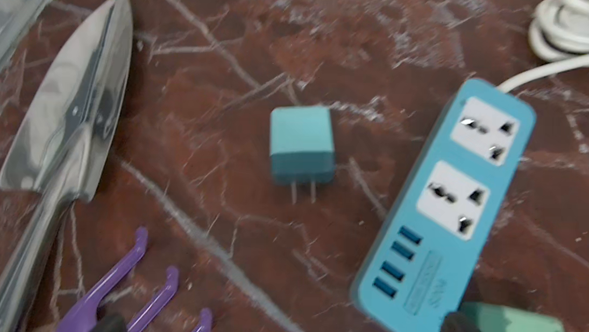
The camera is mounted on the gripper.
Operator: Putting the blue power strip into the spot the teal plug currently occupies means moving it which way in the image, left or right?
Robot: left
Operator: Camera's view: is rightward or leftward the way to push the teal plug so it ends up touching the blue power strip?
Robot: rightward
